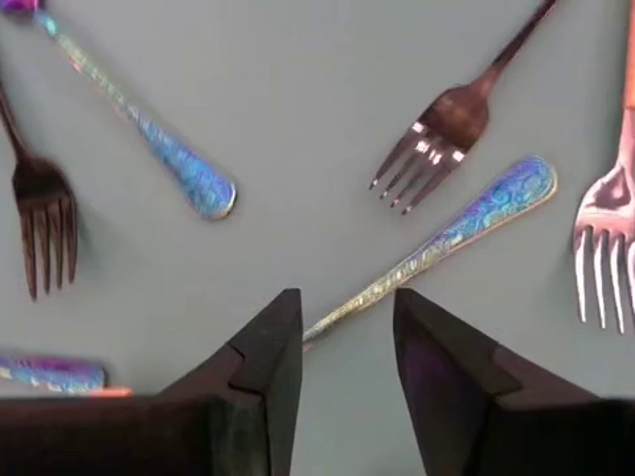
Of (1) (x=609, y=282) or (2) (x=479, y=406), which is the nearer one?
(2) (x=479, y=406)

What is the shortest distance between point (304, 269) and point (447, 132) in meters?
0.084

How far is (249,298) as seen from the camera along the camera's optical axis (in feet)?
0.590

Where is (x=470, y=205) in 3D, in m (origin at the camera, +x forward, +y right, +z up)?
(0.179, 0.063, 0.013)

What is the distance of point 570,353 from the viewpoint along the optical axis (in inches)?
6.62

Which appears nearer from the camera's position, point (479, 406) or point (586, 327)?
point (479, 406)

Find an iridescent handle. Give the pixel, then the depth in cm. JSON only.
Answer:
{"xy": [445, 238], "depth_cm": 17.8}

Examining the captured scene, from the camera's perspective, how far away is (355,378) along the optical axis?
0.173m

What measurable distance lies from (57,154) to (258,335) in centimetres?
17.0

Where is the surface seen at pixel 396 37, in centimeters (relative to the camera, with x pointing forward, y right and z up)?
(19.0, 3.5, 8.9)

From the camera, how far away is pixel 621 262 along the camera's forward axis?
0.170 metres

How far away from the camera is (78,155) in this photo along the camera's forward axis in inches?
7.60

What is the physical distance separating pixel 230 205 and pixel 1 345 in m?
0.117

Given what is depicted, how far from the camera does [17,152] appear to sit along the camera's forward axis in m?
0.192

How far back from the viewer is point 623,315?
0.552 feet

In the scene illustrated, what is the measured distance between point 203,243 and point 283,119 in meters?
0.065

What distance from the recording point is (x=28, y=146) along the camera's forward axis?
19.5cm
